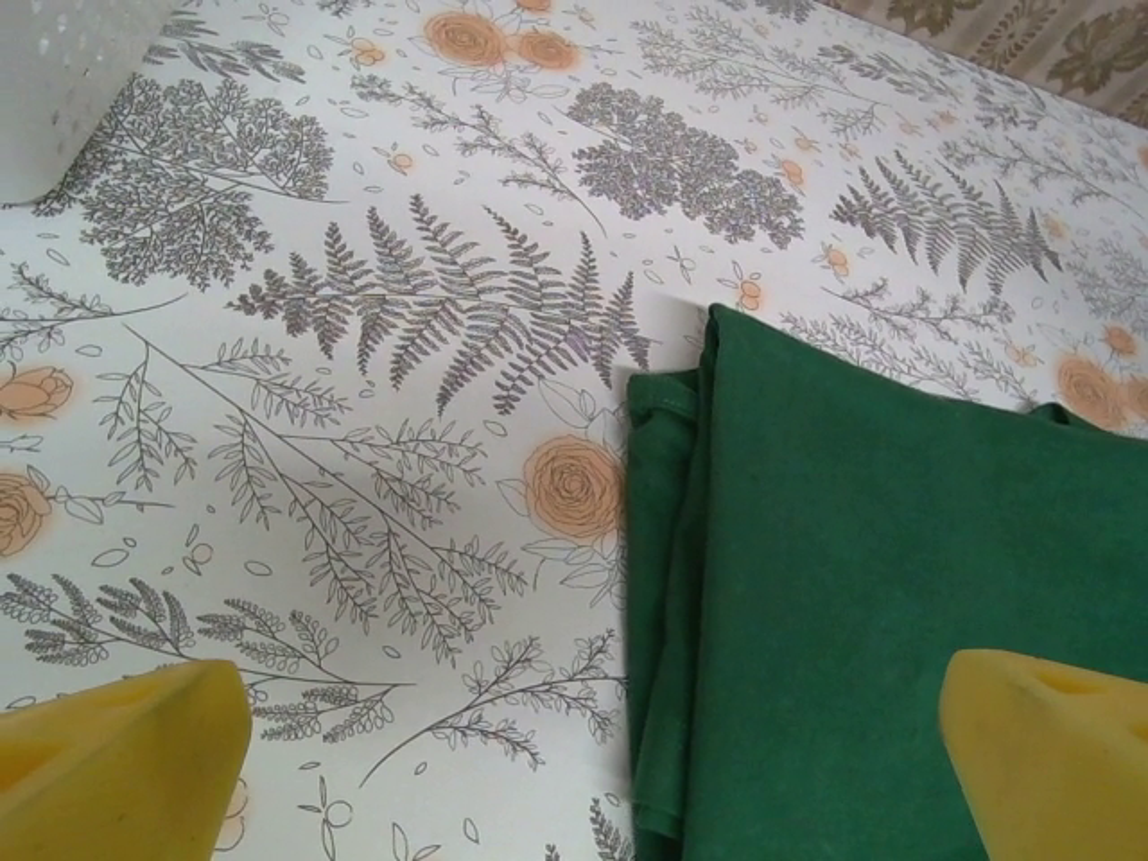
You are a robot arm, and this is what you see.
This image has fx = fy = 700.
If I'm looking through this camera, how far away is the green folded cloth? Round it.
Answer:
That's 25 centimeters.
